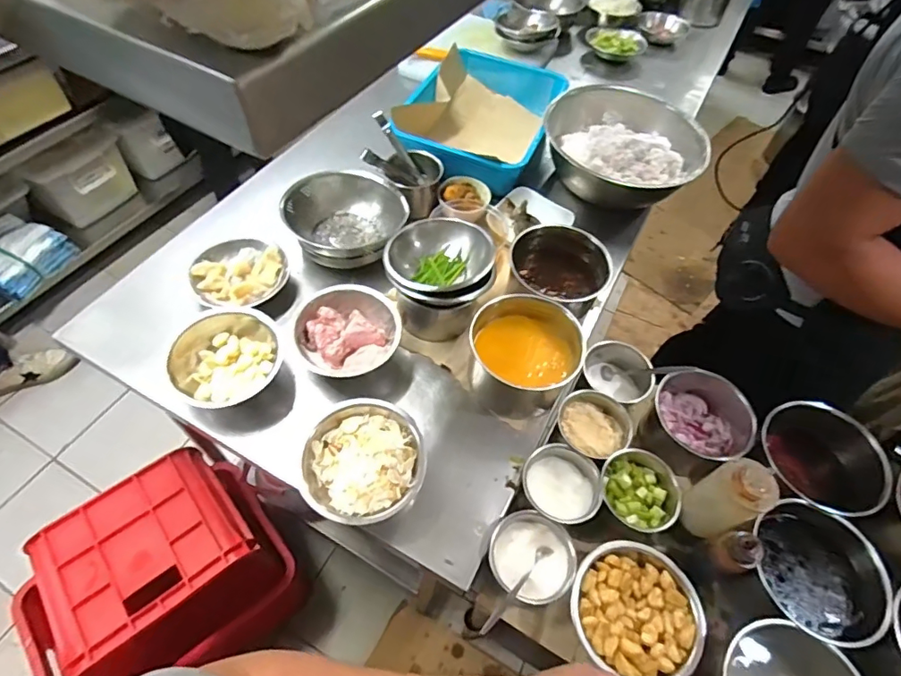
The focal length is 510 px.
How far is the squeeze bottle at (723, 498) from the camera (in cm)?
67.4
